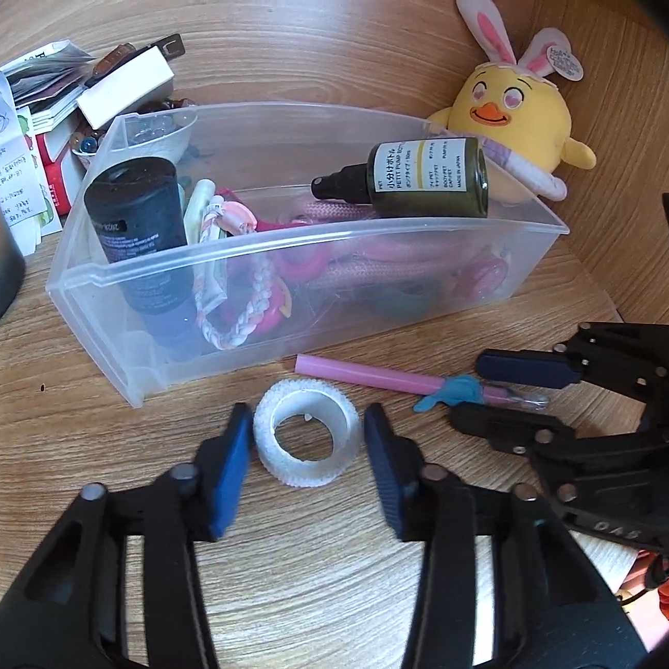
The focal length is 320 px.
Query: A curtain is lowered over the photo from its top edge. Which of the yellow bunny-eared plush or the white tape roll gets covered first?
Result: The yellow bunny-eared plush
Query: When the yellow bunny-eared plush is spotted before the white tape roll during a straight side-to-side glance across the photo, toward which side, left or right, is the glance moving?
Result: Left
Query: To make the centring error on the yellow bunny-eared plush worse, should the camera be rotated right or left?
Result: Left
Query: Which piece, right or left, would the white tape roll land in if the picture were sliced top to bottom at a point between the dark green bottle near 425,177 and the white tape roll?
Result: Left
